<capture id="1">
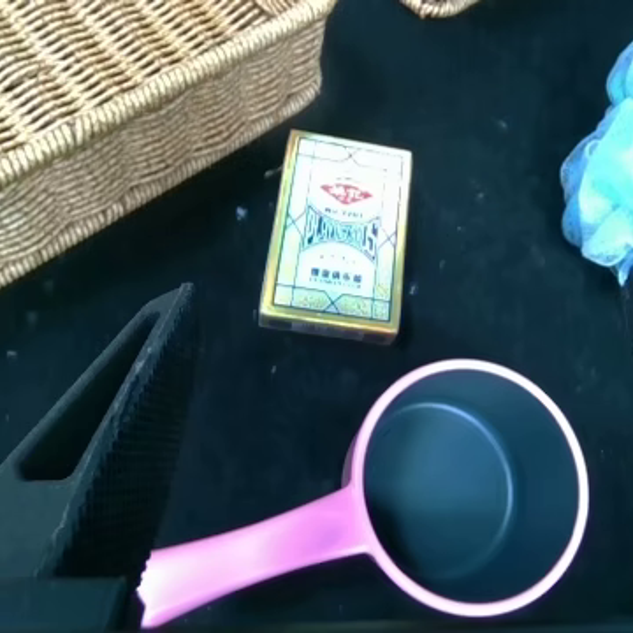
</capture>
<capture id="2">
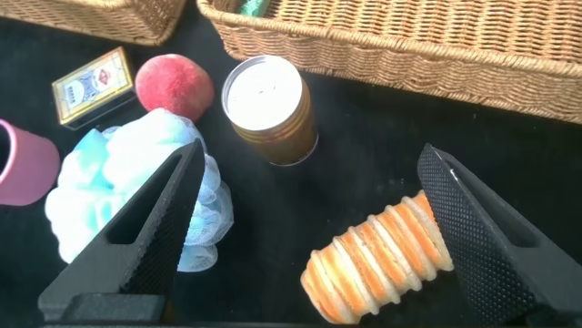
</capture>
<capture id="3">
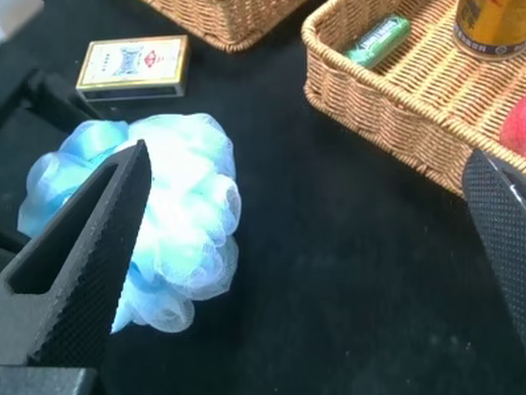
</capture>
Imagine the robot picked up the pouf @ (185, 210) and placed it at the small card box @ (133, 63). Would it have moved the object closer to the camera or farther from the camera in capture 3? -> farther
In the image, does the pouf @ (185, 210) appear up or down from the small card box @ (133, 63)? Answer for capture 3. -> down
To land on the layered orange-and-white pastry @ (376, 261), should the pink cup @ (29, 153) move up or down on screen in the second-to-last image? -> down
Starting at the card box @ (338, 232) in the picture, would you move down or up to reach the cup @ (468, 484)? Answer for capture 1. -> down
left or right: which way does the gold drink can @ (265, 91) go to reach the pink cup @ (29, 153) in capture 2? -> left
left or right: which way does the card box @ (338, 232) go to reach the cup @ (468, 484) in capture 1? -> right
